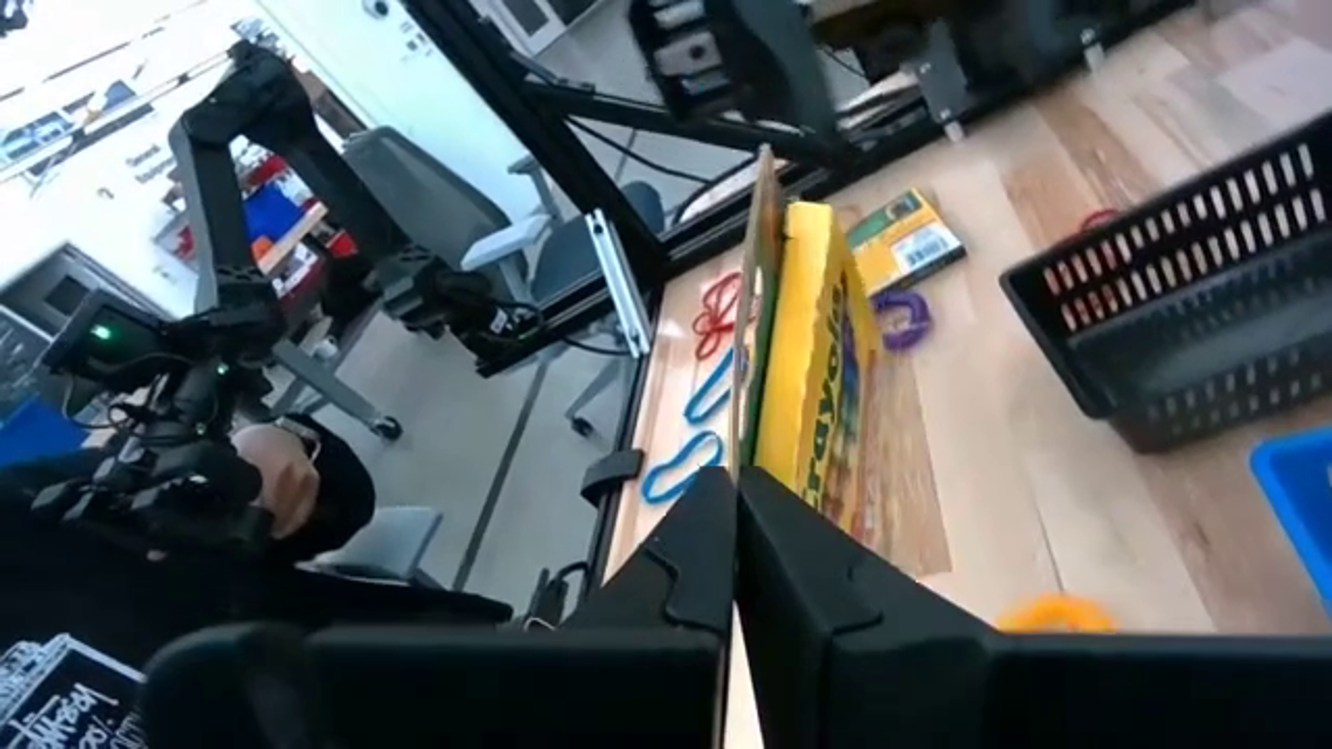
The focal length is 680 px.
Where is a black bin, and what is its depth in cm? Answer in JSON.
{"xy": [1172, 304], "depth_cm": 33.5}
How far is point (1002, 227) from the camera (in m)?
0.456
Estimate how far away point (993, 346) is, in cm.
39.4
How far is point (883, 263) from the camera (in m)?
0.493
